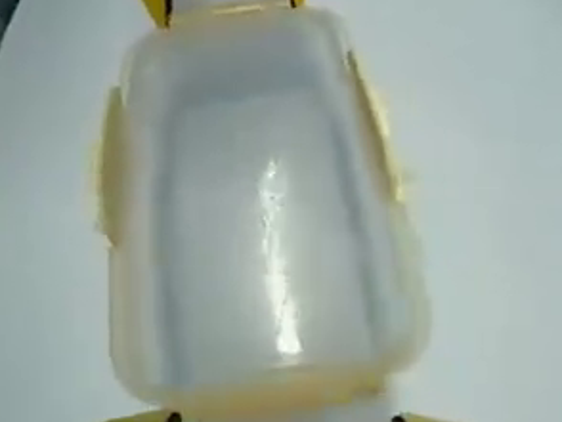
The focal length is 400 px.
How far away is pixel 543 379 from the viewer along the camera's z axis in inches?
6.81

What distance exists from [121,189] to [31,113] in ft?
0.391

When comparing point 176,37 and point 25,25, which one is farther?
point 25,25

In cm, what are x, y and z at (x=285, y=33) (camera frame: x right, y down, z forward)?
(0.4, -13.0, 27.5)

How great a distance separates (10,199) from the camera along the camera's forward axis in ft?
0.757

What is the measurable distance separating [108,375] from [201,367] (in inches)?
2.04

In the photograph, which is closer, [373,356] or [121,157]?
[373,356]

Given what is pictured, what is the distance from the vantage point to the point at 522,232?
0.208 metres

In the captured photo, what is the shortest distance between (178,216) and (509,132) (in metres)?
0.217

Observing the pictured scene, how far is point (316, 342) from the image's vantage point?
18.9cm

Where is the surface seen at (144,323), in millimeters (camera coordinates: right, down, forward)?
(-71, 57, 195)

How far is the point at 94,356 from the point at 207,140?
0.140m

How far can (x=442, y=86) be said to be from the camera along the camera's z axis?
25.3 cm

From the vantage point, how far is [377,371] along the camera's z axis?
181 millimetres

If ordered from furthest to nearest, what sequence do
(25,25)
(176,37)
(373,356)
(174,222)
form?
(25,25)
(176,37)
(174,222)
(373,356)

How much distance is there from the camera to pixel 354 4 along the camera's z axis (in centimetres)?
29.1

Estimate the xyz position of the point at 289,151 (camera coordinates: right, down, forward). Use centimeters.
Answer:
(0.5, -3.4, 23.3)

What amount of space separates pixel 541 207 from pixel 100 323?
0.267m

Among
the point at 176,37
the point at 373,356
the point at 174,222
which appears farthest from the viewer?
the point at 176,37

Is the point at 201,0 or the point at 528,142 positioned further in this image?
the point at 201,0

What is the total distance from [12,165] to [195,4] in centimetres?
18.9

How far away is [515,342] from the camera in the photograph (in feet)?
0.600

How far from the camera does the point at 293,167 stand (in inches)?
9.01
